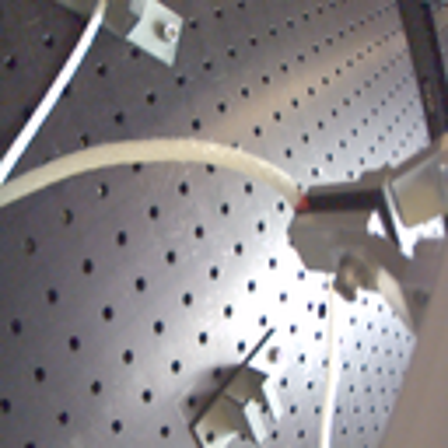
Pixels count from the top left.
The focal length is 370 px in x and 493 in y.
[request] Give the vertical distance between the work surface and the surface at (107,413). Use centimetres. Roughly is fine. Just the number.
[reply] 0
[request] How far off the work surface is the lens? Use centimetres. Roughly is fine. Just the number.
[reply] 21
